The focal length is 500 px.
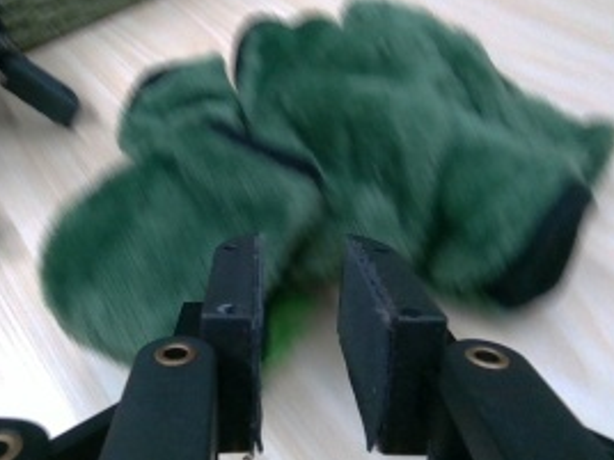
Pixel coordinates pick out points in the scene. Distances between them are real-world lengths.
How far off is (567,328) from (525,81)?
13.7cm

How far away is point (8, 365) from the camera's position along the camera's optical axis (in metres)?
0.18

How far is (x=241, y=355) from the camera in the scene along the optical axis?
73 mm

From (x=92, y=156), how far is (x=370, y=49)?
0.15 metres

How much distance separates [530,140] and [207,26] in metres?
0.21

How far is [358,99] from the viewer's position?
17.2 cm

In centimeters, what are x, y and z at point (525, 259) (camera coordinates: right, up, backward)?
(6.9, -1.0, -16.8)

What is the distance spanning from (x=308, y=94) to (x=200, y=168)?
0.05m

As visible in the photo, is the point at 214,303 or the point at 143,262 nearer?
the point at 214,303

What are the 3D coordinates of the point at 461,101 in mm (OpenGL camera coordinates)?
(54, 45, -184)

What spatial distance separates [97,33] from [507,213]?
0.919 feet

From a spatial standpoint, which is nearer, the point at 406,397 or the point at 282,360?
the point at 406,397

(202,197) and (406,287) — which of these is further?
(202,197)

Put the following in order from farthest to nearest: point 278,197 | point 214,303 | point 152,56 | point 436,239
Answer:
1. point 152,56
2. point 436,239
3. point 278,197
4. point 214,303

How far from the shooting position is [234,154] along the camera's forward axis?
0.527 ft

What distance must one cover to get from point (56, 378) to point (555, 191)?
18.8 centimetres

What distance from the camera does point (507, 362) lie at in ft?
0.23

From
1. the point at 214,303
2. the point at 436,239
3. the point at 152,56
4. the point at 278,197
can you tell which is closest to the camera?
the point at 214,303

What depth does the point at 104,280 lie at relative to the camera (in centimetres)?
15.7

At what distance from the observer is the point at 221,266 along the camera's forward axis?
0.289 feet

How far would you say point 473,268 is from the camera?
0.17 meters

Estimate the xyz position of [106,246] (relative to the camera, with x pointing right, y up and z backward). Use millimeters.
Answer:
(-66, -5, -159)

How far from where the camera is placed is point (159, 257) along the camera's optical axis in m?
0.16
